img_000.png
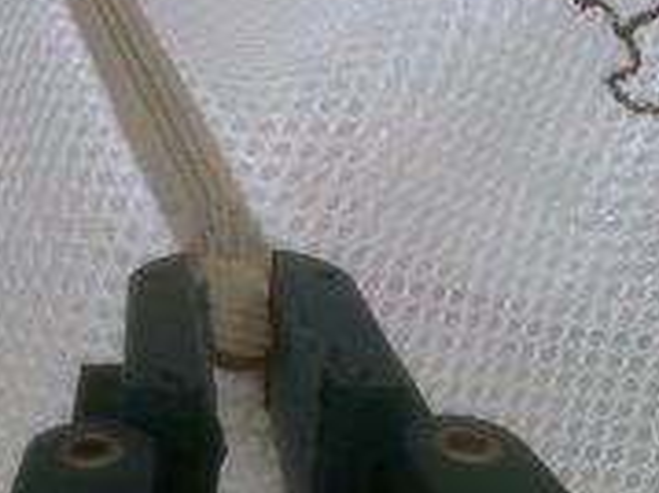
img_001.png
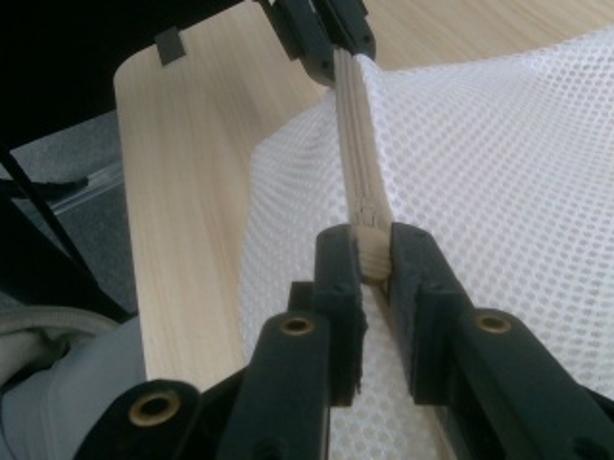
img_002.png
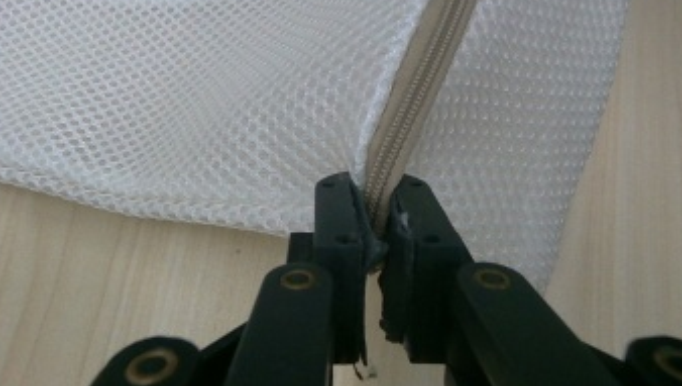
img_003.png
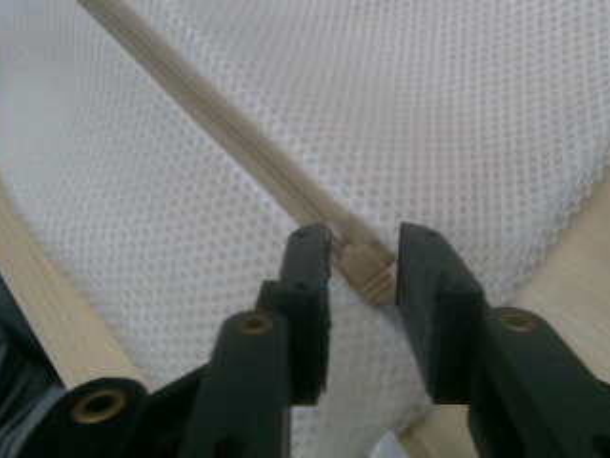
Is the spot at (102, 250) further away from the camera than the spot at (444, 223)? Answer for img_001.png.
yes
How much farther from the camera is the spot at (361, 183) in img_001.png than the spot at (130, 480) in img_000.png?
6.0 cm
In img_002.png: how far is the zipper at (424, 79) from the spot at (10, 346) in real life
~16.8 cm
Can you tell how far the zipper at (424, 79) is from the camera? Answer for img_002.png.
~9.6 cm
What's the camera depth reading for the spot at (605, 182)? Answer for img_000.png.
~16.3 cm
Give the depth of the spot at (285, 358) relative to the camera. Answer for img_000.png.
~9.1 cm
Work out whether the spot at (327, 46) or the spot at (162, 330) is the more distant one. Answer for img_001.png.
the spot at (162, 330)
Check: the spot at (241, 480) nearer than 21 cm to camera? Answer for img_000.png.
yes
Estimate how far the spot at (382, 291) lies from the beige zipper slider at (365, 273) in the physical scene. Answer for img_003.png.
~0.7 cm
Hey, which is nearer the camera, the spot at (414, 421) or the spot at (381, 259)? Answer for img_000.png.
the spot at (414, 421)
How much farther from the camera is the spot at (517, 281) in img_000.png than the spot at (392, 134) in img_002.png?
6.9 cm
